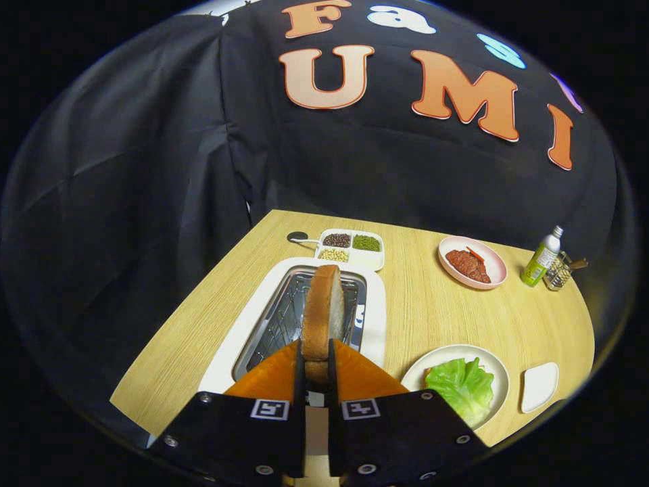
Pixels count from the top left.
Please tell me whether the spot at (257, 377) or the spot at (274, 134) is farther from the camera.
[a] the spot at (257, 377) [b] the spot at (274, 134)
[b] the spot at (274, 134)
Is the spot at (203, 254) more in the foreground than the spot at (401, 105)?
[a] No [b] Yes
[a] No
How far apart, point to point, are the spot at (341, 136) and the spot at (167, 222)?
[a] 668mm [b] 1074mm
[a] 668mm
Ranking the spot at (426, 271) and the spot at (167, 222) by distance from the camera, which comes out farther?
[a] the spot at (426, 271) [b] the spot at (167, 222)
[b] the spot at (167, 222)
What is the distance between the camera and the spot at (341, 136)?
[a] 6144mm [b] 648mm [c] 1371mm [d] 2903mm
[b] 648mm
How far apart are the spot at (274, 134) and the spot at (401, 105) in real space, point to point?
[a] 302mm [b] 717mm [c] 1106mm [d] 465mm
[d] 465mm
